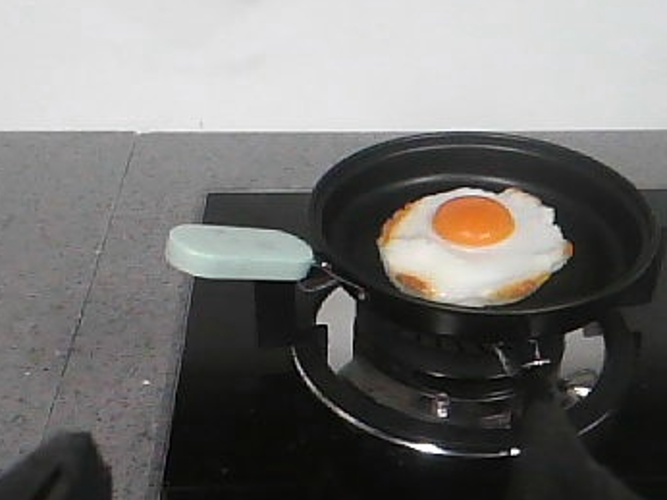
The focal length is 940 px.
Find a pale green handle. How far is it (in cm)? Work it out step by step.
Pixel: (222, 253)
Endpoints: (166, 249), (312, 258)
Apparent span = sqrt((312 - 166)**2 + (258 - 249)**2) = 146 px
Physical span ~ 6.2 cm
Distance from the camera = focal length * physical span / apparent span = 940 * 6.2 / 146 = 39.9 cm
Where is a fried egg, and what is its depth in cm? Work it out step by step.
Pixel: (467, 246)
Endpoints: (378, 247), (571, 247)
Apparent span = 571 - 378 = 193 px
Physical span ~ 9.3 cm
Distance from the camera = focal length * physical span / apparent span = 940 * 9.3 / 193 = 45.3 cm
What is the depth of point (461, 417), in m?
0.445
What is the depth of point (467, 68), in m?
0.695
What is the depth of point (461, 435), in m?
0.438
